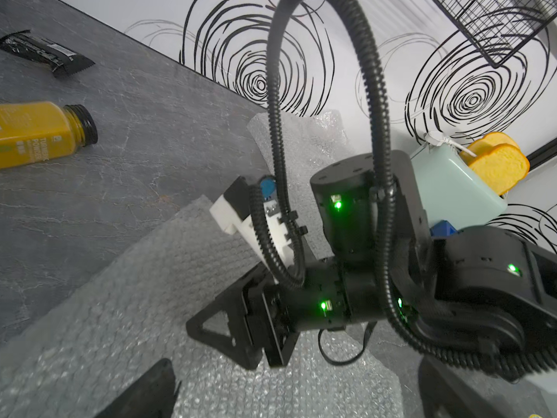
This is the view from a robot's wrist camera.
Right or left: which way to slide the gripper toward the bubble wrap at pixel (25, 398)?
Left
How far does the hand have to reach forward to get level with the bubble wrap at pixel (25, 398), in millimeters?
About 48 mm
